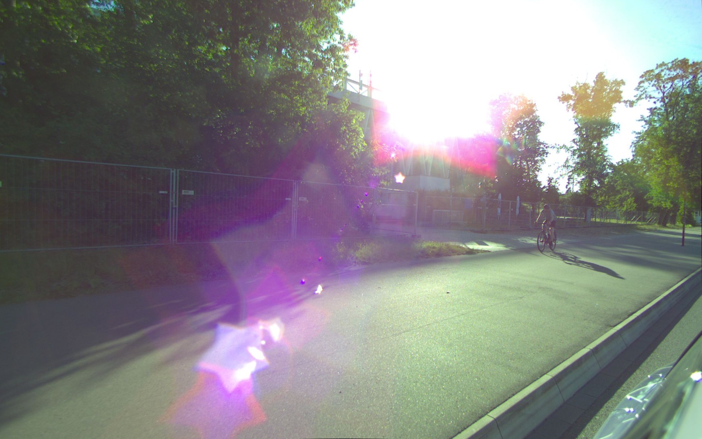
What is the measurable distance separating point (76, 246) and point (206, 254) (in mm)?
3183

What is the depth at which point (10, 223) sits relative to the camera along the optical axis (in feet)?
26.4

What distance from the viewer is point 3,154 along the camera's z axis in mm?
6871

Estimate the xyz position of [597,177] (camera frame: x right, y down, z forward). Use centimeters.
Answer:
(3529, -505, 5107)

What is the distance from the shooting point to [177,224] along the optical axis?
33.4ft

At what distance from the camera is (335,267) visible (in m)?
7.76

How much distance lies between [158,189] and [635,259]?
14.2m

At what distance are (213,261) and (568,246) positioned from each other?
1367 centimetres

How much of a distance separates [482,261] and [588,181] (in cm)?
4914

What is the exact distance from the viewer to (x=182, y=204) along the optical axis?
10.4m

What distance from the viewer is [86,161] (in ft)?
29.2

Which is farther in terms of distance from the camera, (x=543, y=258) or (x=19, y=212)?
(x=543, y=258)

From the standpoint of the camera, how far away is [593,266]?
9103 mm

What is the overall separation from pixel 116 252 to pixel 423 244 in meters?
8.44

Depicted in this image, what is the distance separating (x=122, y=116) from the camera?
9322 mm

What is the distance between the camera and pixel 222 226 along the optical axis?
35.7 ft

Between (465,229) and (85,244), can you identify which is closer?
(85,244)

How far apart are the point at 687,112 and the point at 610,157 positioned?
11884mm

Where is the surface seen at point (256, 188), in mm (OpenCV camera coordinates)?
(-3124, -907, 12687)

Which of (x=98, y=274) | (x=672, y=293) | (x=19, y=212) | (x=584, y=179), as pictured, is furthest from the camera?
(x=584, y=179)

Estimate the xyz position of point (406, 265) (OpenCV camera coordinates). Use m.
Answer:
(1.37, 1.11, 8.34)

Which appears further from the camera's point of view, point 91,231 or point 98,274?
point 91,231

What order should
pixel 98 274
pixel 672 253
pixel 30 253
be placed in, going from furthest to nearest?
pixel 672 253 > pixel 30 253 > pixel 98 274
